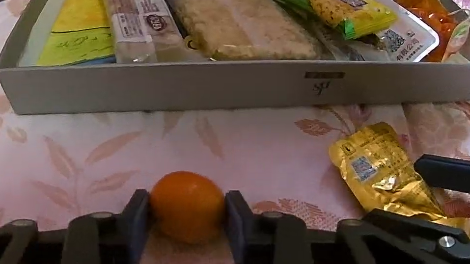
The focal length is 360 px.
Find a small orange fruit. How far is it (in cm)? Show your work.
Location: (187, 216)
Edge pixels: (185, 243), (189, 171)
Apparent size = √((189 − 185)² + (243 − 171)²) = 72 px
True size ≈ 2.8 cm
Depth = focal length × true size / apparent size = 360 × 2.8 / 72 = 14.0 cm
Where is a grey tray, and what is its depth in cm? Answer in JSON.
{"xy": [234, 91], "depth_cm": 19.7}
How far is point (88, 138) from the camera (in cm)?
19.3
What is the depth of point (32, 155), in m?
0.184
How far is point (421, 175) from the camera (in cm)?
16.8
